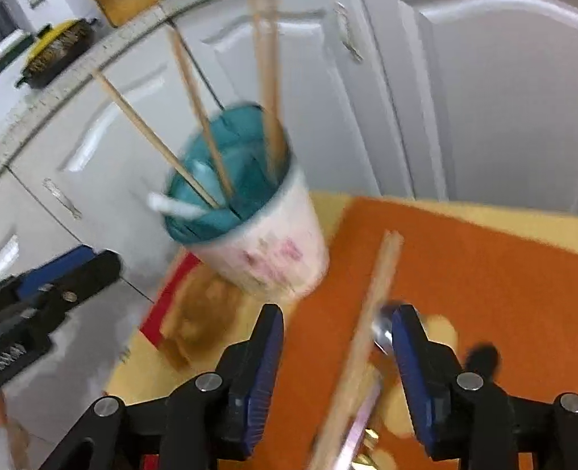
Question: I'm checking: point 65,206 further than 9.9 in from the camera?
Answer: yes

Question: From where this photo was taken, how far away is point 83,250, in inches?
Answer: 8.0

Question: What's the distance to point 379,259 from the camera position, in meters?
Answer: 0.306

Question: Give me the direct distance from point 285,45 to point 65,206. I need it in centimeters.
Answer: 51.4

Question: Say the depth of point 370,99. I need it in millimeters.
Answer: 589

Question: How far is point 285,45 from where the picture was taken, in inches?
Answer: 22.8

